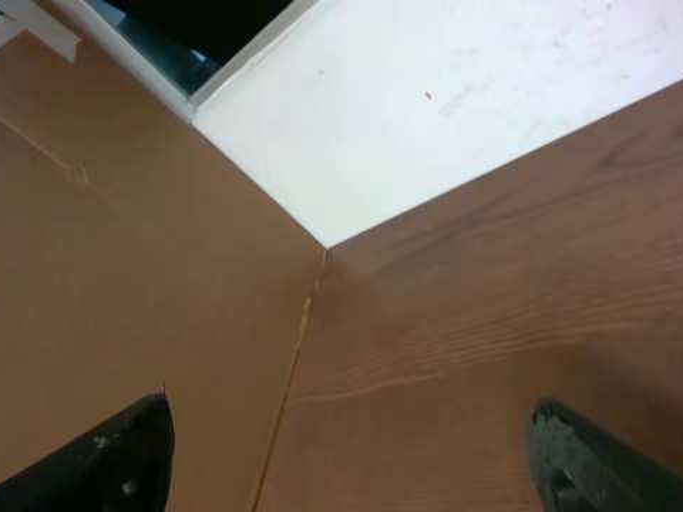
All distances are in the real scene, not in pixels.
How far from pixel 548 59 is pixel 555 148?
0.128 metres

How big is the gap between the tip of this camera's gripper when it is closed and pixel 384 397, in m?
0.527

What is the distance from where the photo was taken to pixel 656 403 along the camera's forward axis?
38.3 centimetres

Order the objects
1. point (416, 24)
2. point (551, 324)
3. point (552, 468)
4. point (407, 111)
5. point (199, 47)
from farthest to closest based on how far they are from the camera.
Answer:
1. point (199, 47)
2. point (407, 111)
3. point (416, 24)
4. point (551, 324)
5. point (552, 468)

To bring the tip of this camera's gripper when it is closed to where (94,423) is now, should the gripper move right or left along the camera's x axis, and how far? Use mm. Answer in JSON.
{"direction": "left", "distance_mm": 279}

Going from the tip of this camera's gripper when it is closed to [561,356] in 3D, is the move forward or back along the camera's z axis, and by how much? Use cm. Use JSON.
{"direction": "forward", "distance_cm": 37.2}

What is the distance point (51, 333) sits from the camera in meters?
0.523

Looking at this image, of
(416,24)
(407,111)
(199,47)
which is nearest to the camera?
(416,24)

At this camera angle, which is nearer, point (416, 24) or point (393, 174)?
point (416, 24)

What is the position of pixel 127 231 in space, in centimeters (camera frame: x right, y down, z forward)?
(-29.3, -3.4, 63.7)

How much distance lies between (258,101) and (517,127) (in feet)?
1.323

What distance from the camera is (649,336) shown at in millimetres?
420

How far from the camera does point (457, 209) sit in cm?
73.8

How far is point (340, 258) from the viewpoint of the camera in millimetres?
898

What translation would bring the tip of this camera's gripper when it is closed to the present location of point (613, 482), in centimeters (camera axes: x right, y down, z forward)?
(3.8, -0.2, -3.1)

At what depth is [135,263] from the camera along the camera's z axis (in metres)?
0.631

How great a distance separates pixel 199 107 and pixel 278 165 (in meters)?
0.160

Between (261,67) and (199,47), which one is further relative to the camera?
(199,47)

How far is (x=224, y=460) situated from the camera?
0.623m

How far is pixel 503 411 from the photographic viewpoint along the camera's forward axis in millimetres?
474

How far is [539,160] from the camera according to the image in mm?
676

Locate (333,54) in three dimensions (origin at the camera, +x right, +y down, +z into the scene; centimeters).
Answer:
(-1.1, -29.0, 66.5)

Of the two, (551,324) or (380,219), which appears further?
(380,219)

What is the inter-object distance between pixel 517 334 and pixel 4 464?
542mm

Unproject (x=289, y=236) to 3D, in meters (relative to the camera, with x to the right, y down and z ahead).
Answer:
(-0.098, -0.036, 0.884)

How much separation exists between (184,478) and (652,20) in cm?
80.1

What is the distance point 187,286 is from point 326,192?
0.305 m
